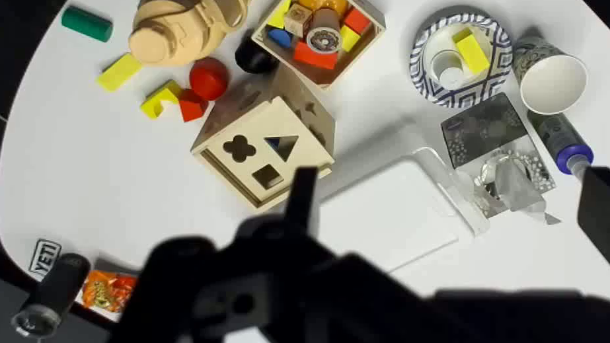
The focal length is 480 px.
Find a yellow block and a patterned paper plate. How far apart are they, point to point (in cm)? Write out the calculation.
Yellow block: pixel (466, 42), depth ≈ 71.3 cm
Patterned paper plate: pixel (451, 19), depth ≈ 70.0 cm
Offset in the image plane ≈ 4.0 cm
Depth offset = 71.3 - 70.0 = 1.3 cm
Distance = sqrt(offset in the image plane^2 + depth offset^2) = sqrt(4.0^2 + 1.3^2) = 4.2 cm
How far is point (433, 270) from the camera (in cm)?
99.0
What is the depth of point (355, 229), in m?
0.78
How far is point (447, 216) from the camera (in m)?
0.75
